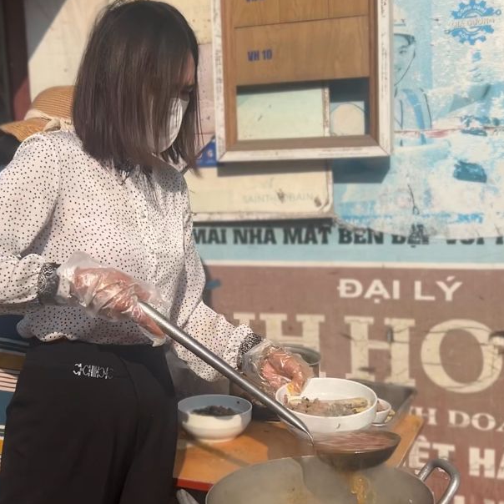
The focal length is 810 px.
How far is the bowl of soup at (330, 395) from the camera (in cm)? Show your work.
Edges: (275, 397), (377, 397)
Physical size: about 30.1 cm
Apparent size = 377 - 275 = 102 px
Depth = focal length * physical size / apparent size = 810 * 30.1 / 102 = 239.0 cm
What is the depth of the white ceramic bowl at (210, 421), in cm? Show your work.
Edges: (178, 418), (251, 418)
Physical size: about 23.9 cm
Apparent size = 251 - 178 = 73 px
Depth = focal length * physical size / apparent size = 810 * 23.9 / 73 = 265.2 cm
